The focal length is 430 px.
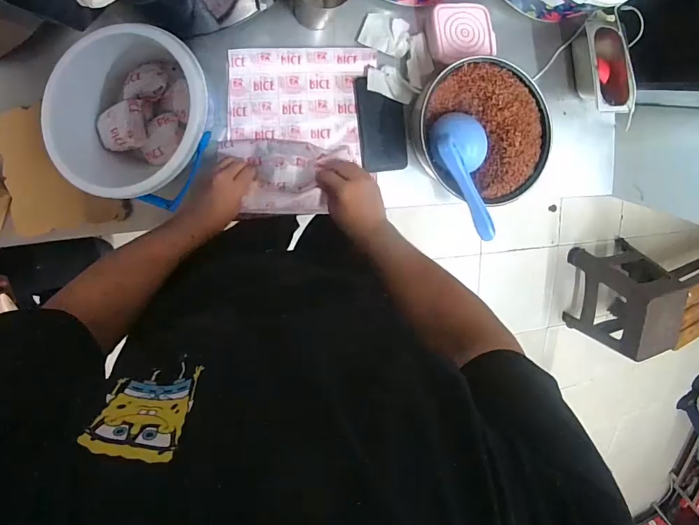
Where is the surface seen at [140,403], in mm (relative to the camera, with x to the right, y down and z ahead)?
(-132, 92, 242)

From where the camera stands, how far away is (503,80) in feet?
1.996

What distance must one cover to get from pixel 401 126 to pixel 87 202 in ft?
1.850

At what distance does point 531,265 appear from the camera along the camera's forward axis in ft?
5.826

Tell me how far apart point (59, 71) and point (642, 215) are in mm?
2111

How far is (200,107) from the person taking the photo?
1.494 ft

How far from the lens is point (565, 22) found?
26.82 inches

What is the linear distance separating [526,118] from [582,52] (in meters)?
0.280

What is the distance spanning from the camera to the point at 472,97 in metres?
0.615

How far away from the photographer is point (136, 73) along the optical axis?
54.5 centimetres

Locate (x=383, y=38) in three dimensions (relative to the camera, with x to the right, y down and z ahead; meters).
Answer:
(0.063, -0.370, 0.646)

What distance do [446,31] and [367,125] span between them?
21.2 cm

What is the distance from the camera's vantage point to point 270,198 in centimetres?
70.3

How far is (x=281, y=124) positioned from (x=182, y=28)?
0.764ft

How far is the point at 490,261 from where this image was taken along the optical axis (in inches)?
68.50

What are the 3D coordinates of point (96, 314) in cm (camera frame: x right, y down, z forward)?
(-27.6, 5.9, 41.3)

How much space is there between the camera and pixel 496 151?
64.7cm
